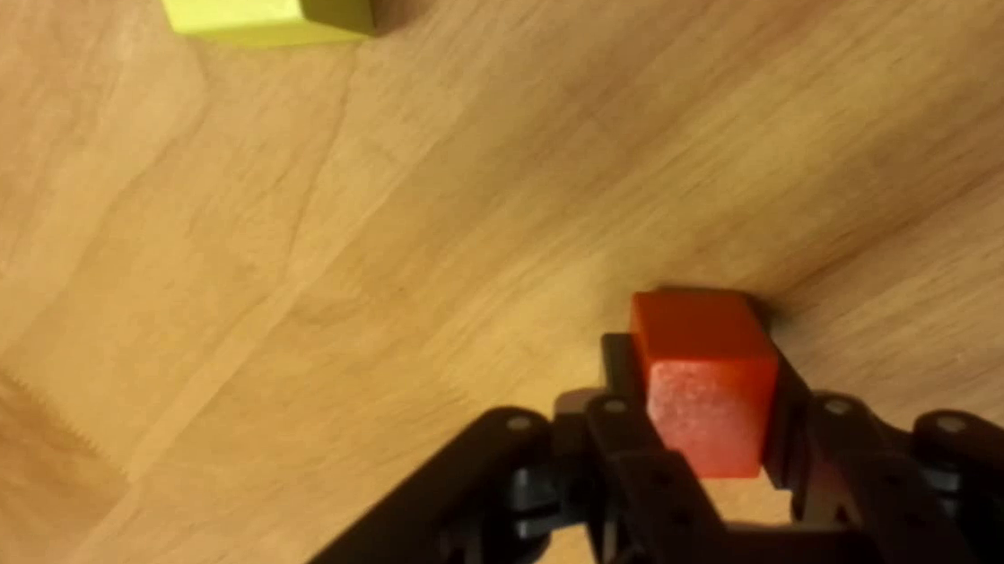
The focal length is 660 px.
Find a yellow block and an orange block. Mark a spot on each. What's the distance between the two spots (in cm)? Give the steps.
Yellow block: pixel (245, 10), depth ≈ 13.7 cm
Orange block: pixel (708, 355), depth ≈ 13.8 cm
Difference in the image plane ≈ 12.0 cm
Depth difference = 13.8 − 13.7 = 0.1 cm
Total distance = √(difference in the image plane² + depth difference²) = √(12.0² + 0.1²) = 12.0 cm
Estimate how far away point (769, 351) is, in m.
0.14
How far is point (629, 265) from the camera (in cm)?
16.9
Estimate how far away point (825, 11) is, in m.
0.13
